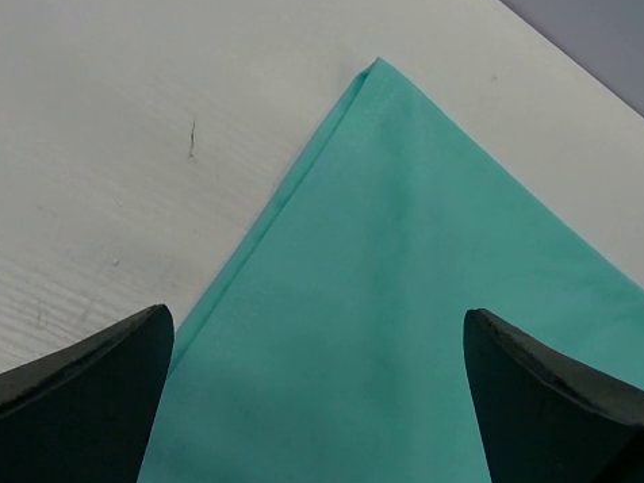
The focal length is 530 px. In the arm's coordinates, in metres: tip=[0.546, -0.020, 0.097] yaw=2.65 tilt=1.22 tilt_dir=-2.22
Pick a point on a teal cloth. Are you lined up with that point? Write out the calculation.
Teal cloth: pixel (317, 440)
Spot straight below the gripper: (250, 349)
Error right in the image ≈ 0.030 m
Error up in the image ≈ -0.035 m
Image right, in the arm's axes = (cos(yaw), sin(yaw)) = (cos(2.65), sin(2.65)) = (-0.882, 0.472)
Image up, in the arm's axes = (-sin(yaw), cos(yaw)) = (-0.472, -0.882)
Move = error right × image right + error up × image up = 0.030 × (-0.882, 0.472) + (-0.035) × (-0.472, -0.882) = (-0.010, 0.045) m
Goal = tip + move = (0.546, -0.020) + (-0.010, 0.045) = (0.536, 0.025) m
Length of the move = √((-0.010)² + 0.045²) = 0.046 m
Lined up (within 0.02 m)? 0.046 ≥ 0.02, so no
